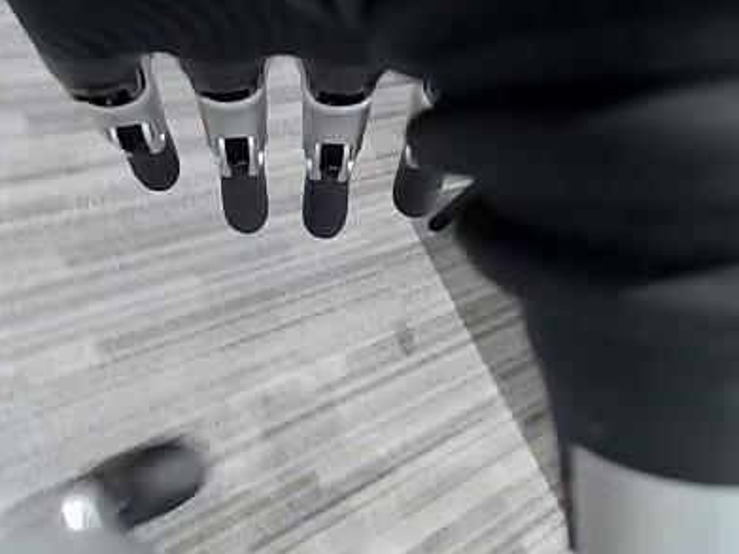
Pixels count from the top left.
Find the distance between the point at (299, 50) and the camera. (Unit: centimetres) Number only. 7.9
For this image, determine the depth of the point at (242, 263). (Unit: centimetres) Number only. 67.0
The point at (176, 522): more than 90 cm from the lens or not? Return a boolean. false
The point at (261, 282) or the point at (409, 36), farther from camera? point at (261, 282)
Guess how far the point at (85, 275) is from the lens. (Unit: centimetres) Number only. 57.1
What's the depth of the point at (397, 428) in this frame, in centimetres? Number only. 70.7
